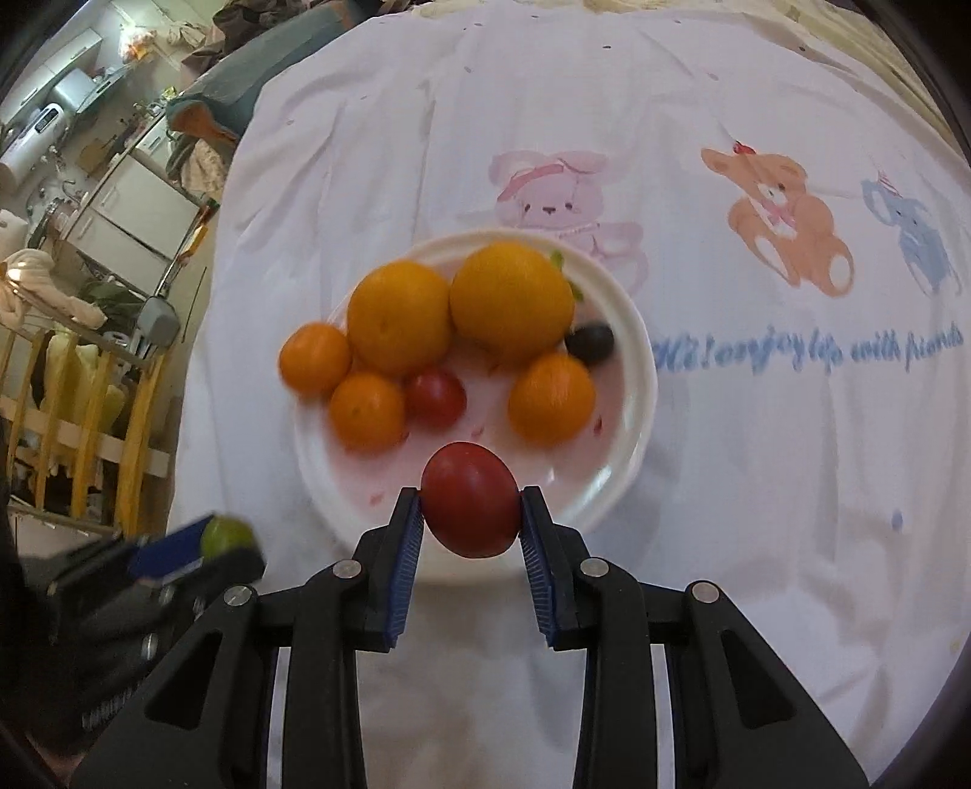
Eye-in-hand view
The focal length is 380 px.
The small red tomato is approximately 3.1 centimetres in width.
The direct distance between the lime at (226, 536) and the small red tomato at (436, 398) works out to 12.2 centimetres.
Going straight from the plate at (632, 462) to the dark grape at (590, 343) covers 5.8 centimetres.
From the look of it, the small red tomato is 18.8 centimetres from the camera.
